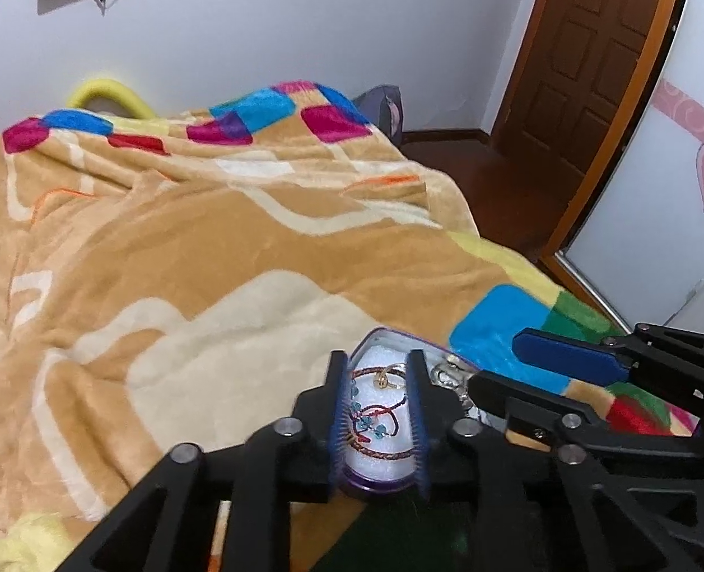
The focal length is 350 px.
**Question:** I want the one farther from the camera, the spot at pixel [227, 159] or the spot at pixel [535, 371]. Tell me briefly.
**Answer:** The spot at pixel [227, 159] is more distant.

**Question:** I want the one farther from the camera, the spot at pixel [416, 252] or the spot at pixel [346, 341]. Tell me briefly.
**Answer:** The spot at pixel [416, 252] is more distant.

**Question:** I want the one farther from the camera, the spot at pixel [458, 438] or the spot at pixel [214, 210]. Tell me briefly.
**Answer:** The spot at pixel [214, 210] is more distant.

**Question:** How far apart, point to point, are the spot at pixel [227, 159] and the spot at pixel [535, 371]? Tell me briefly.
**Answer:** roughly 521 mm

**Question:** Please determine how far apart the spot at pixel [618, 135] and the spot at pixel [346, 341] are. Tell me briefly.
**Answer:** Close to 1076 mm.

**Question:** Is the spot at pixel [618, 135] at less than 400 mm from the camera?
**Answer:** No

